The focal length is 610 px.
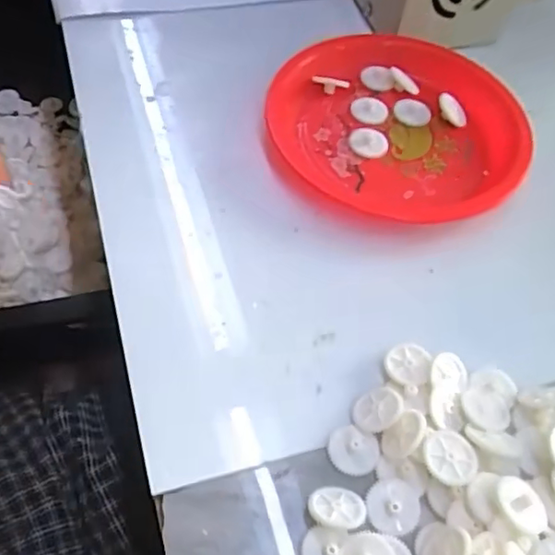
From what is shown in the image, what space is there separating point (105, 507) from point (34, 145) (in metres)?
0.385

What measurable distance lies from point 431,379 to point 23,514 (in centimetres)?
22.4

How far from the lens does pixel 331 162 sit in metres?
0.351

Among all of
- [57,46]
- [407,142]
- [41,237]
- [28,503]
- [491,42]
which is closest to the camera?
[28,503]

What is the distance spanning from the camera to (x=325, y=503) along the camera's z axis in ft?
0.779

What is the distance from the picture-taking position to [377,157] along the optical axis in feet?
1.156

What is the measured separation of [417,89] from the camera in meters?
0.384

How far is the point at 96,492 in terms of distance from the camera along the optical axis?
32.3cm

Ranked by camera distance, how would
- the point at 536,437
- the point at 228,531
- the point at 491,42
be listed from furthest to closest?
the point at 491,42, the point at 536,437, the point at 228,531

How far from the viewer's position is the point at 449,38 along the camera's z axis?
418 mm

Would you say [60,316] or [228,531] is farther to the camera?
[60,316]

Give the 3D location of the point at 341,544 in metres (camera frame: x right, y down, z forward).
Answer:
(0.024, 0.102, 0.231)

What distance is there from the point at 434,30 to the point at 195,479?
1.078 ft

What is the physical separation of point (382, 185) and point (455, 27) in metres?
0.149

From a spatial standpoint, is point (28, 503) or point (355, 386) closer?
point (355, 386)

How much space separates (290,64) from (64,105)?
0.335 metres

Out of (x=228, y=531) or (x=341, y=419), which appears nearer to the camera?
(x=228, y=531)

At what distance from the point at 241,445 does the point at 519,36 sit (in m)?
0.351

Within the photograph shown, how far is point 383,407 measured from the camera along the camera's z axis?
262 millimetres

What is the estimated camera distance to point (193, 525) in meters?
0.238

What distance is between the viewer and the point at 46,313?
1.282 ft

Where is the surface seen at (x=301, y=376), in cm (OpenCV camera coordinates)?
(1.1, 4.6, 27.9)

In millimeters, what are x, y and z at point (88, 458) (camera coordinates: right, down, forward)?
(-104, 100, 332)
